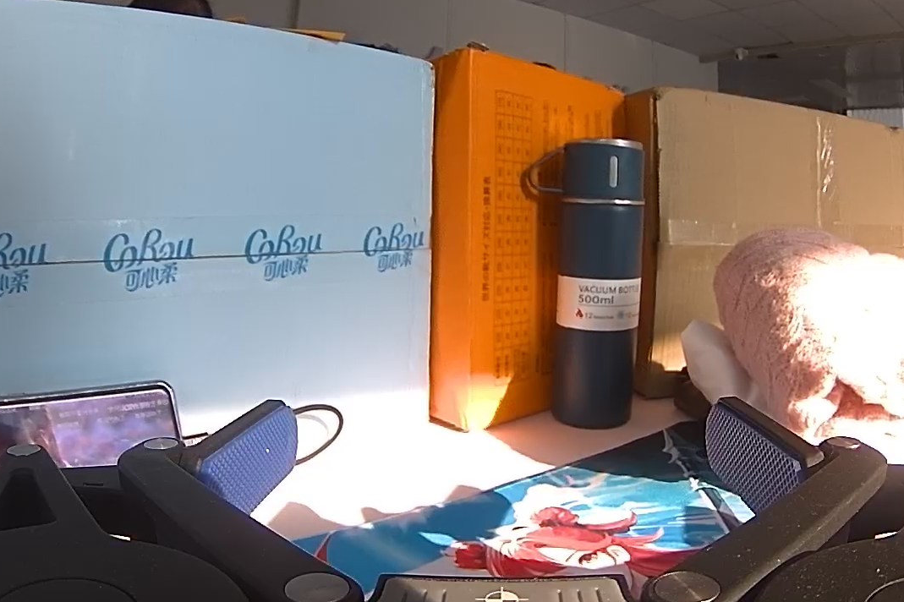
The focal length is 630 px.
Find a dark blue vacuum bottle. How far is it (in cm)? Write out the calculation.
Location: (603, 170)
Edges: (581, 426), (586, 139)
Size in pixels = sqrt((586 - 581)**2 + (426 - 139)**2) = 287 px
Real size ~ 21.8 cm
Distance from the camera = focal length * real size / size in pixels = 630 * 21.8 / 287 = 47.9 cm
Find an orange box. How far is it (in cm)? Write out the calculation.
Location: (504, 112)
Edges: (523, 415), (529, 63)
Size in pixels = sqrt((529 - 523)**2 + (415 - 63)**2) = 352 px
Real size ~ 27.9 cm
Distance from the camera = focal length * real size / size in pixels = 630 * 27.9 / 352 = 49.9 cm
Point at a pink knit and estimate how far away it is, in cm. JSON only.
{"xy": [842, 334], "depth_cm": 28.6}
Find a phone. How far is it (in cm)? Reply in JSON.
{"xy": [81, 434], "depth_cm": 25.5}
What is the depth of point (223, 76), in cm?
32.5
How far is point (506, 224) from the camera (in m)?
0.472
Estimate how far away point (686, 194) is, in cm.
53.0
